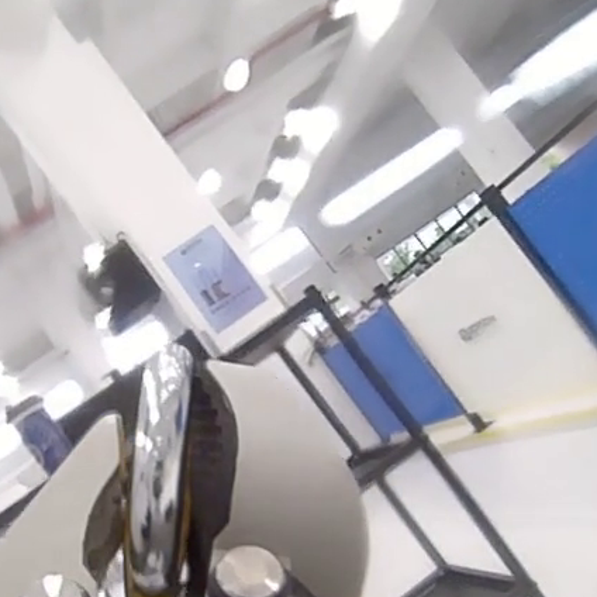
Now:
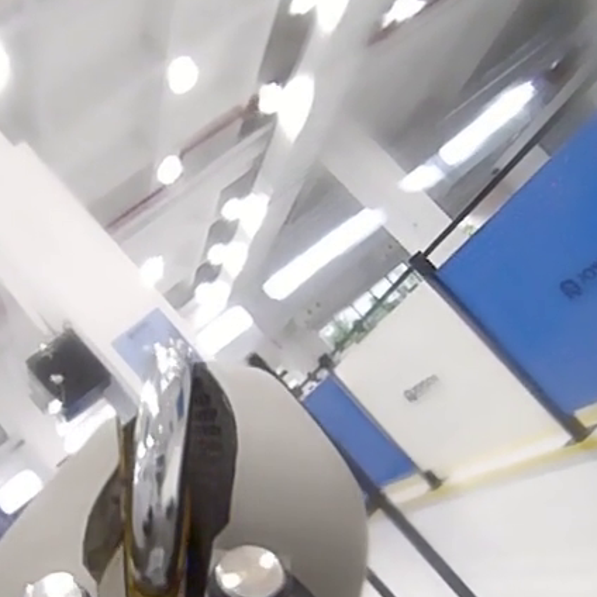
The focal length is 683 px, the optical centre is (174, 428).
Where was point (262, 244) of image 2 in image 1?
[327, 161]
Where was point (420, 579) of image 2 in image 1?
[451, 520]
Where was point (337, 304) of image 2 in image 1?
[399, 233]
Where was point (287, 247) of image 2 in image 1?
[354, 166]
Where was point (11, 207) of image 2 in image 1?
[70, 109]
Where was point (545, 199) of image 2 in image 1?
out of view
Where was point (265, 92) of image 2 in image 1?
out of view
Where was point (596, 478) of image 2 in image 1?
out of view
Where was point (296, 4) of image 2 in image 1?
out of view
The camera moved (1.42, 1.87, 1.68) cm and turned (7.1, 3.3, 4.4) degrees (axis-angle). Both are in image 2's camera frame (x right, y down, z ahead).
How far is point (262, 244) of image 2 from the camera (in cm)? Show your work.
Match in image 1: (327, 161)
Lens distortion: small
Corrected for the turn = (327, 161) rotated by (-7.1, -3.3, -4.4) degrees = (264, 248)
Parallax in y = 248 − 244 = 4 px, too small to triangulate
Estimated depth ≈ 605.1 cm
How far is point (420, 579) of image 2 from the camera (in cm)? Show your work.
Match in image 1: (451, 520)
Lens distortion: small
Corrected for the turn = (451, 520) rotated by (-7.1, -3.3, -4.4) degrees = (421, 585)
Parallax in y = 585 − 579 = 6 px, too small to triangulate
Estimated depth ≈ 309.6 cm
